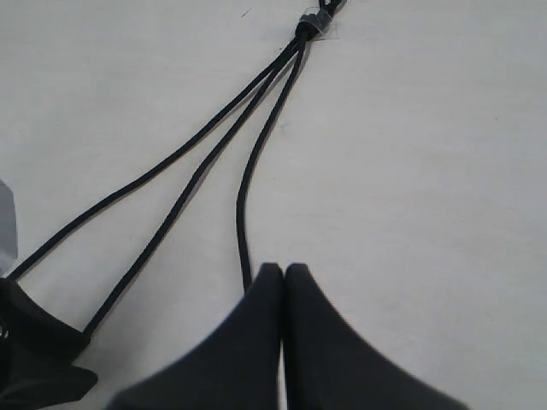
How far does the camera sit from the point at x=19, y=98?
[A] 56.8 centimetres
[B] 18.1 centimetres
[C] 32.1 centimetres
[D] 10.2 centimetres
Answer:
[A] 56.8 centimetres
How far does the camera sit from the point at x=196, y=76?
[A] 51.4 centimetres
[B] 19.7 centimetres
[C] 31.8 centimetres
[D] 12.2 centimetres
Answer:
[A] 51.4 centimetres
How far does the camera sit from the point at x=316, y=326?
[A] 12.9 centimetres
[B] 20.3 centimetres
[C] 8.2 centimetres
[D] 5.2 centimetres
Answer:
[C] 8.2 centimetres
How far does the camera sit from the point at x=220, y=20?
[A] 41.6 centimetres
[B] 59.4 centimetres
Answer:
[B] 59.4 centimetres
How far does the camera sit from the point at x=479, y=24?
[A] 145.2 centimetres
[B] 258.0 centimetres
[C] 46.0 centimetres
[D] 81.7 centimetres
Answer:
[C] 46.0 centimetres
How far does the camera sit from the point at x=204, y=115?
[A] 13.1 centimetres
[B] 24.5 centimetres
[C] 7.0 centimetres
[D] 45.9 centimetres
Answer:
[D] 45.9 centimetres
